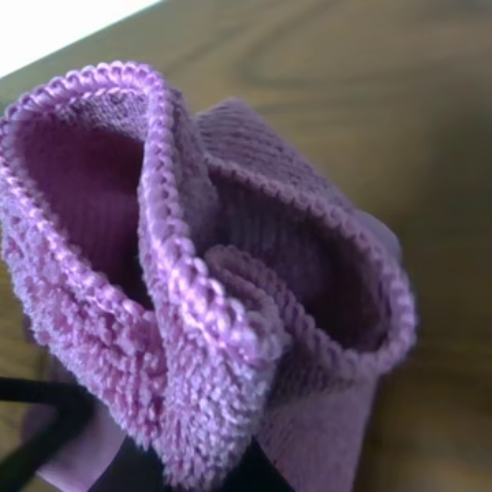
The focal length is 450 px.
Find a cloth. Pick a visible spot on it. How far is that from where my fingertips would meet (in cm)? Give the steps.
Where the fingertips would meet: at (181, 406), depth ≈ 9.5 cm
Cloth: at (211, 286), depth ≈ 6.4 cm
Forward = object depth − fingertip depth = 6.4 − 9.5 = -3.1 cm
Right of the fingertips ≈ 0.4 cm
Down from the fingertips ≈ -2.9 cm
Total distance = √(forward² + right² + down²) = √((-3.1)² + 0.4² + (-2.9)²) = 4.3 cm
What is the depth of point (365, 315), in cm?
8.6
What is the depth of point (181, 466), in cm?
6.1
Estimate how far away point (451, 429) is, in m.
0.141
